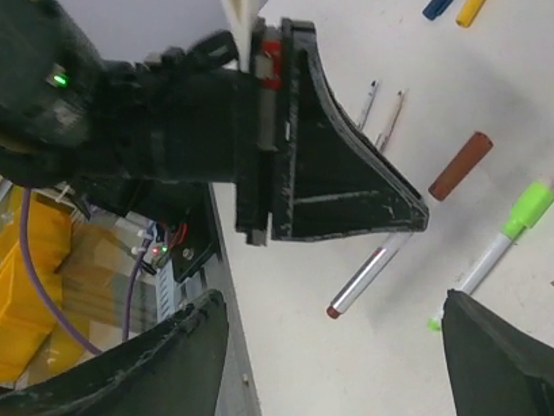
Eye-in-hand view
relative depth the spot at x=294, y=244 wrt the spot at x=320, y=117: 21 cm
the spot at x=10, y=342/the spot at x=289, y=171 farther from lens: The spot at x=10, y=342
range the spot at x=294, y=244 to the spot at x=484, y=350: 36 cm
